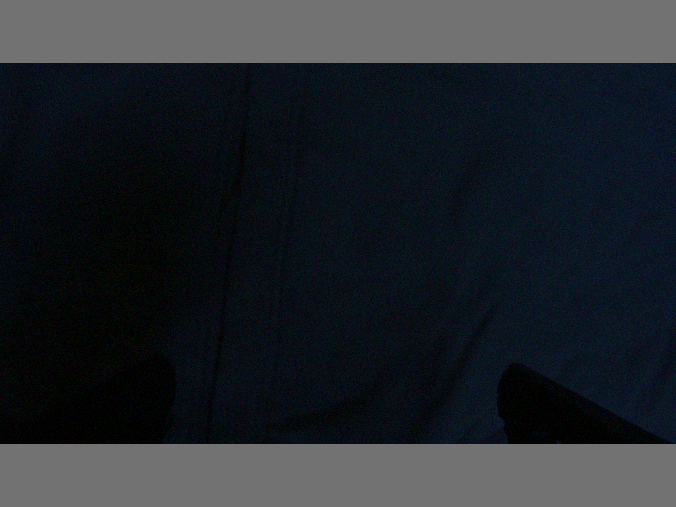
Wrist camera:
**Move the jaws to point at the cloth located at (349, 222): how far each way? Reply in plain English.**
0.5 cm to the right and 1.9 cm up, then it's aligned.

